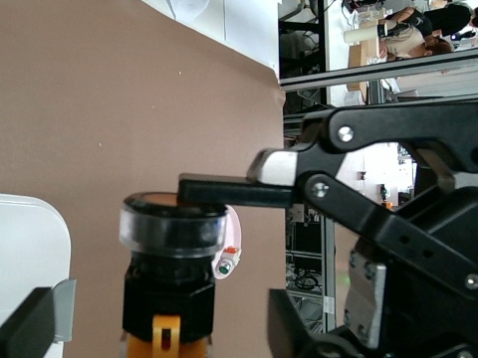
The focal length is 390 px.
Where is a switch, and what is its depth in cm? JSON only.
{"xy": [167, 292], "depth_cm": 11.9}
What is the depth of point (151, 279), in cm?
12.0
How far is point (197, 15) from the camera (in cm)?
92.7
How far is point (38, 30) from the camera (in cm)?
56.1
